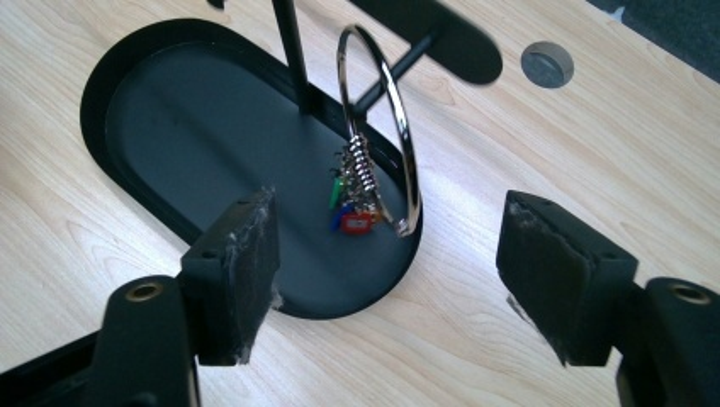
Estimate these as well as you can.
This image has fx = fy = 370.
The z-distance from the camera to the point at x=530, y=177 is 31.4 centimetres.
The distance from the camera to the point at x=408, y=241 comes out to 29.7 centimetres.
Looking through the camera, the point at x=141, y=78 is about 32.3 centimetres away.
